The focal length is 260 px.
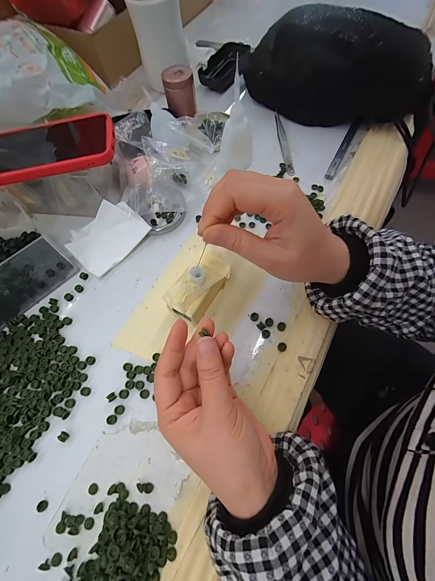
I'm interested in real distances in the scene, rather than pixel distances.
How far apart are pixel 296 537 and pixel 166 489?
11.6cm

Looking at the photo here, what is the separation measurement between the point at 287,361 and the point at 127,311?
0.182m

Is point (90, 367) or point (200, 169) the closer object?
point (90, 367)

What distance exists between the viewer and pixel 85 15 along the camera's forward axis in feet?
1.383

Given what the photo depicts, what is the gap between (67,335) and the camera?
286 mm

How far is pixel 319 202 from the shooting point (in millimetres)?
334

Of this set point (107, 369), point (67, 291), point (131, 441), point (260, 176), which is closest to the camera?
point (260, 176)

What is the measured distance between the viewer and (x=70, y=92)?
13.86 inches

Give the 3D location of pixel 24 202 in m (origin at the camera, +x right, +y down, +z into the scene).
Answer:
(-0.255, -0.115, 0.344)

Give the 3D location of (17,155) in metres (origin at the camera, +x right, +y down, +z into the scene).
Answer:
(-0.264, -0.178, 0.344)

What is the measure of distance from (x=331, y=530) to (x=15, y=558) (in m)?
0.255

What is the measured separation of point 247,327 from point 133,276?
149 mm

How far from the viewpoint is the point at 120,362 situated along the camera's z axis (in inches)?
10.59

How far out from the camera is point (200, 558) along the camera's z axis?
0.645ft

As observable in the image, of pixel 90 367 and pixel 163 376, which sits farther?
pixel 90 367

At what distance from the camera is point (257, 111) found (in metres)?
0.423

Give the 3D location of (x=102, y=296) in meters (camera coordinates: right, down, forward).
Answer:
(-0.135, 0.008, 0.305)

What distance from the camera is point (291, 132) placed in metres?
0.392

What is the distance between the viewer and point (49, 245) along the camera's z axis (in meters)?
0.330

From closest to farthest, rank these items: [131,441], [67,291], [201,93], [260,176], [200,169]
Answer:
[260,176] → [131,441] → [67,291] → [200,169] → [201,93]

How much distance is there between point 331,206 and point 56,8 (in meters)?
0.512

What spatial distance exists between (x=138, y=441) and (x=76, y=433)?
61 mm

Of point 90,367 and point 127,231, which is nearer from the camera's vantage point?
point 90,367
